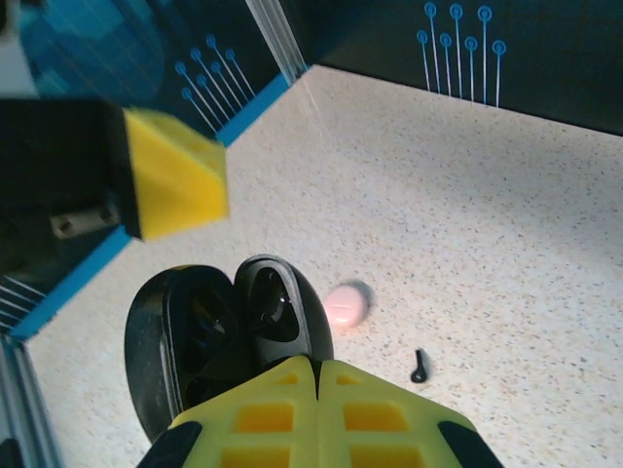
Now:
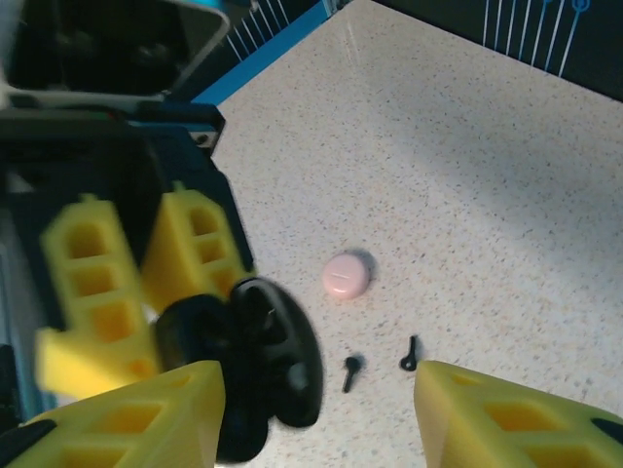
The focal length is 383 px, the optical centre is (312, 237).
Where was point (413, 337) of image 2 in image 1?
[418, 351]
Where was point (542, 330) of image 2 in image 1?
[532, 321]
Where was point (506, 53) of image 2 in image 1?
[449, 94]
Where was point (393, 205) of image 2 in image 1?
[377, 235]
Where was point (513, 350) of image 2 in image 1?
[511, 345]
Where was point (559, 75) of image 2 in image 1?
[496, 106]
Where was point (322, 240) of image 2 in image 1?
[318, 278]
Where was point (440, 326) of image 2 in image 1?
[441, 336]
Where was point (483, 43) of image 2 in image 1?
[428, 88]
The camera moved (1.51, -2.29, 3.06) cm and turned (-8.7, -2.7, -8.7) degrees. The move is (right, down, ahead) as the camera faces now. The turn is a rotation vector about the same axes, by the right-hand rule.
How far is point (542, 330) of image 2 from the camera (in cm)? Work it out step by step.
Same point in image 1: (532, 321)
Lens distortion: small
With the camera's turn undone = (532, 321) rotated by (8.7, 2.7, 8.7) degrees = (539, 297)
Parallax in y = 297 - 330 = -33 px
Pixels from centre = 297 - 237 = 60 px
Depth = (focal length * move down - pixels from centre * move ahead) / parallax = (383 * (-2.29) - 60 * 3.06) / (-33) = (-877.07 - 183.6) / (-33) = -1060.67 / (-33) = 32.1 cm
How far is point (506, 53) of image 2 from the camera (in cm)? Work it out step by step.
Same point in image 1: (449, 94)
Lens distortion: small
With the camera's turn undone = (449, 94) rotated by (8.7, 2.7, 8.7) degrees = (507, 46)
Parallax in y = 46 - 53 = -7 px, too small to triangulate
Depth by eye: about 48.2 cm
